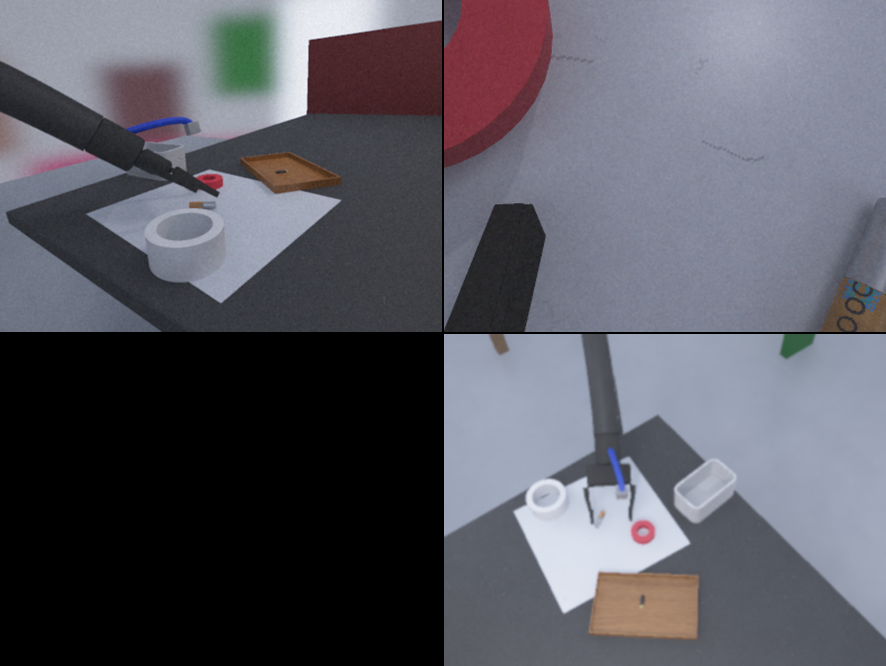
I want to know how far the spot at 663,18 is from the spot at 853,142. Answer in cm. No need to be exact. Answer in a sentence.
The real-world distance between the spot at 663,18 and the spot at 853,142 is approximately 6 cm.
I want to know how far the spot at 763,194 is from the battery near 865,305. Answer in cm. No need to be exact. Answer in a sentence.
The real-world distance between the spot at 763,194 and the battery near 865,305 is approximately 4 cm.
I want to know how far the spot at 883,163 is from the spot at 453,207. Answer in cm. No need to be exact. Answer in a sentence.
The real-world distance between the spot at 883,163 and the spot at 453,207 is approximately 11 cm.
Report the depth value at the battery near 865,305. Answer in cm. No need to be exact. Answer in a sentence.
In this image, the depth of the battery near 865,305 is roughly 12 cm.
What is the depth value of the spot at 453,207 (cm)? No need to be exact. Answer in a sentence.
The spot at 453,207 is at a depth of 12 cm.
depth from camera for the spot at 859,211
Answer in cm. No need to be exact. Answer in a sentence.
The distance between the lens and the spot at 859,211 is 14 cm.
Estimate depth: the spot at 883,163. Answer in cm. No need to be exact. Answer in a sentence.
The camera sees the spot at 883,163 at a depth of 14 cm.
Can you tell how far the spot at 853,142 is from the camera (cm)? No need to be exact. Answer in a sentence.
In camera coordinates, the spot at 853,142 has a depth of 14 cm.
